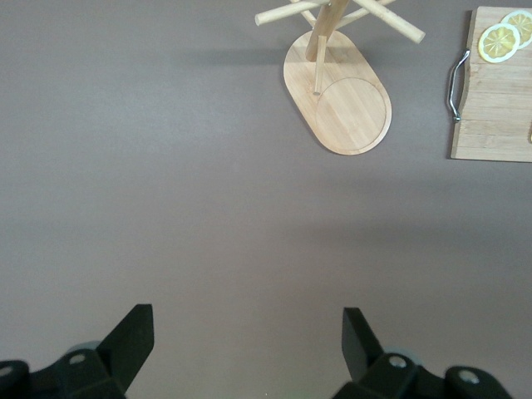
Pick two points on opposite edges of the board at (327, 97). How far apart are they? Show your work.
Real size ~ 13.6 cm
Edges: (301, 114), (372, 69)
Apparent size = sqrt((372 - 301)**2 + (114 - 69)**2) = 84 px
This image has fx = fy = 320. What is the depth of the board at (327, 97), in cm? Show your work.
Depth = focal length * real size / apparent size = 320 * 13.6 / 84 = 51.8 cm
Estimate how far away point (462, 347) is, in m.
0.630
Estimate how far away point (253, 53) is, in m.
0.538
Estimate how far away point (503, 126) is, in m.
0.537
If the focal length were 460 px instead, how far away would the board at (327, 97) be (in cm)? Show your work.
Depth = focal length * real size / apparent size = 460 * 13.6 / 84 = 74.5 cm
